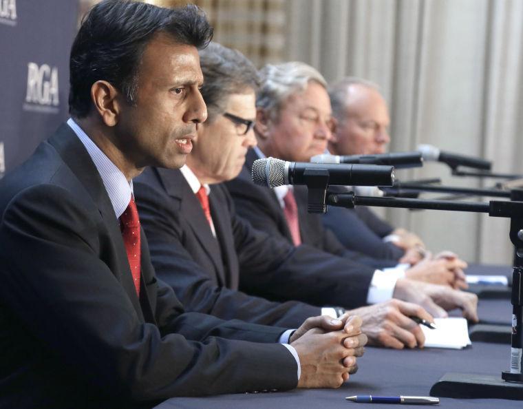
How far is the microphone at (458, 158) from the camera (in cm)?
607.8
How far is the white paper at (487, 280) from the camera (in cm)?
705.9
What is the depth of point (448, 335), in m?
4.73
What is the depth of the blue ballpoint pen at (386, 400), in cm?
321.3
